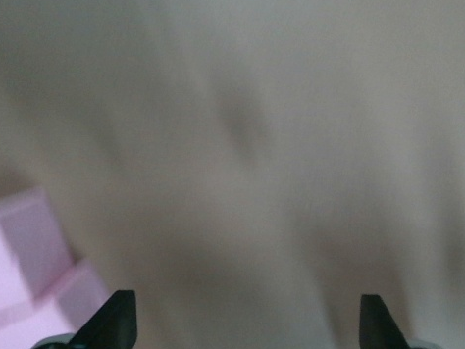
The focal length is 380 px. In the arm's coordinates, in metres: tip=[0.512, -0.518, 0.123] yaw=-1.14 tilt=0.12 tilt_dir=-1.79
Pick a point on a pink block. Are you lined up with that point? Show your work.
Pink block: at (11, 249)
Going straight down, the gripper lands at: (243, 224)
Gap right in the picture ≈ -0.139 m
Gap up in the picture ≈ 0.008 m, after correcting for the viewing angle (in raw pixels, the point is below the landing spot)
Picture right, in the arm's axes = (cos(yaw), sin(yaw)) = (cos(-1.14), sin(-1.14)) = (0.418, -0.909)
Picture up, in the arm's axes = (-sin(yaw), cos(yaw)) = (0.909, 0.418)
Move = gap right * picture right + gap up * picture up = -0.139 * (0.418, -0.909) + 0.008 * (0.909, 0.418) = (-0.051, 0.130) m
Goal = tip + move = (0.512, -0.518) + (-0.051, 0.130) = (0.461, -0.388) m
Length of the move = sqrt((-0.051)^2 + 0.130^2) = 0.140 m
Lined up (within 0.02 m)? 0.140 >= 0.02, so no
